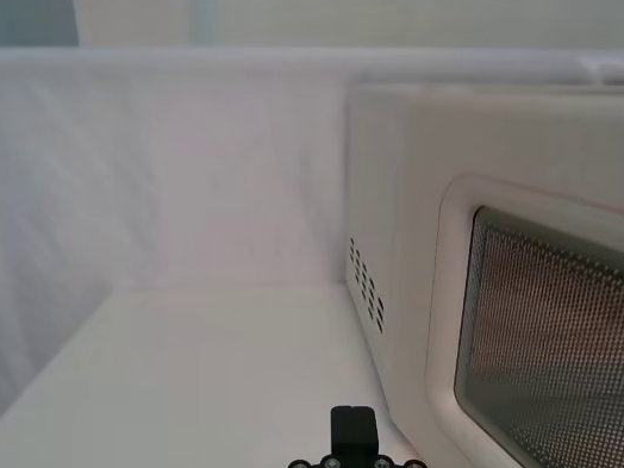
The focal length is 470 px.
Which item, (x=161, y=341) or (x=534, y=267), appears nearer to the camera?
(x=534, y=267)

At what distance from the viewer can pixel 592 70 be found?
0.556 m

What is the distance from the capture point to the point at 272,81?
0.541 metres

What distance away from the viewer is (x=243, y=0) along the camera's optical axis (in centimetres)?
63.2

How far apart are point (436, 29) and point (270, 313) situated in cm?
44.1

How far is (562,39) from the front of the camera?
0.660 m

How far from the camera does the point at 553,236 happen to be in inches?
7.93

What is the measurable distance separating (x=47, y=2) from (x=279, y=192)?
44.1cm

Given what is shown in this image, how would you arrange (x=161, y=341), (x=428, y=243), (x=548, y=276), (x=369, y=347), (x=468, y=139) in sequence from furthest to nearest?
(x=161, y=341), (x=369, y=347), (x=428, y=243), (x=468, y=139), (x=548, y=276)

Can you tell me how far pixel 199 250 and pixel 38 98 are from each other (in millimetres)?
249

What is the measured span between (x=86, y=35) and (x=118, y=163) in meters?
0.248

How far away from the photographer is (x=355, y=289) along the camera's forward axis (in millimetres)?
528

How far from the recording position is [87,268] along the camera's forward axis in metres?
0.614

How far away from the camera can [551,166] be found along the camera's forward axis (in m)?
0.189

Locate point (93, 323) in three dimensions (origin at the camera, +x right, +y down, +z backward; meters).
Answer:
(-0.248, 0.102, -0.539)

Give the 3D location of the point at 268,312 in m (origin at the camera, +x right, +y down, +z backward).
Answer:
(-0.051, 0.094, -0.560)

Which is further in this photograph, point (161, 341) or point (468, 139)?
point (161, 341)
